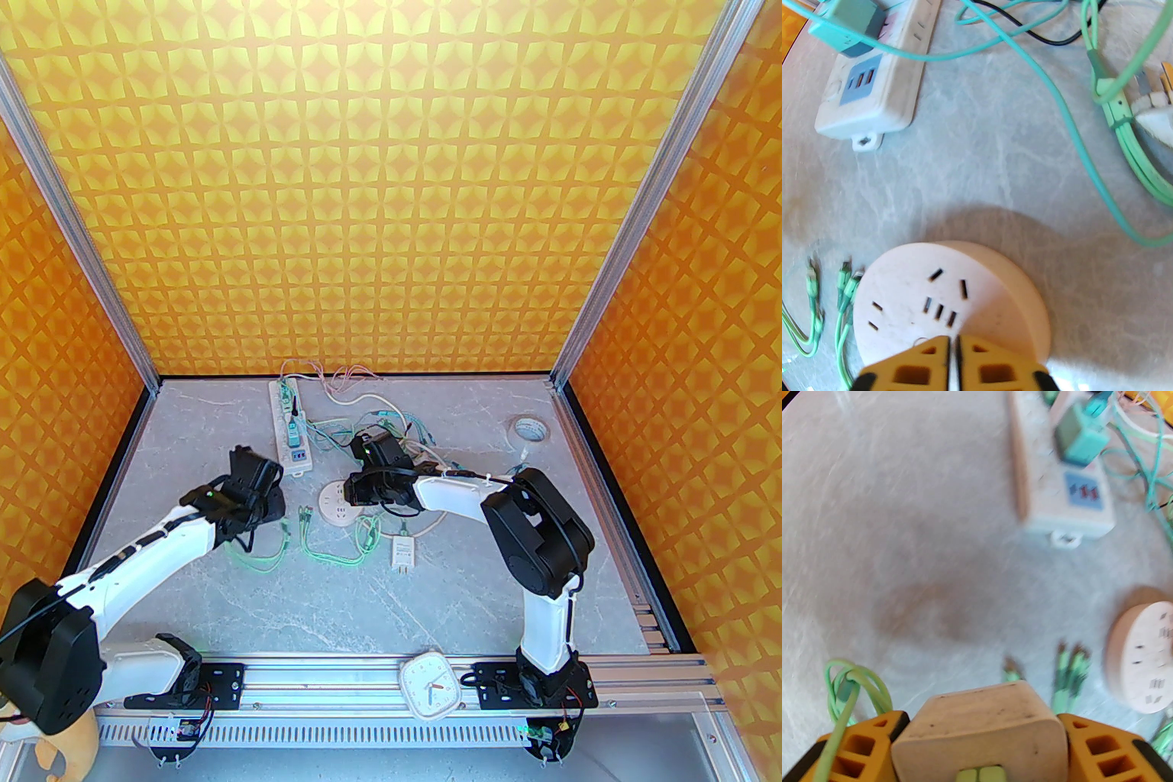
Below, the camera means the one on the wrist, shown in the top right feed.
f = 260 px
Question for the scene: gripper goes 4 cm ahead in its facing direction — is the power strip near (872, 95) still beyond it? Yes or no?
yes
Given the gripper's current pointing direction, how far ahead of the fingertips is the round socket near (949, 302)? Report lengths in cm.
Around 1.1 cm forward.
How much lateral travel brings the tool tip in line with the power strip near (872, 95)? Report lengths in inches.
It's 1.7 in to the left.
